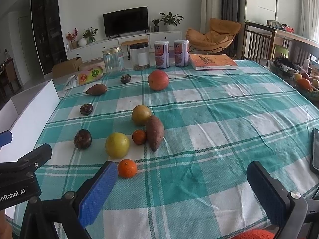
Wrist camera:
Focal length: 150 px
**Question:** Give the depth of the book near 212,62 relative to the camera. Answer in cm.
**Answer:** 64.5 cm

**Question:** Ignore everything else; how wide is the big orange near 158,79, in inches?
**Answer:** 2.7 in

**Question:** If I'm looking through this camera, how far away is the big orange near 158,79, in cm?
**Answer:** 45.7 cm

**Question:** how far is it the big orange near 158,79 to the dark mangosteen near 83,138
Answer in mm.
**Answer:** 279 mm

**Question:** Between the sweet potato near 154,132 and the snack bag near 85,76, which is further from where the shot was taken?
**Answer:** The snack bag

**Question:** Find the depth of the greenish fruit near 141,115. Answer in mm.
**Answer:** 337 mm

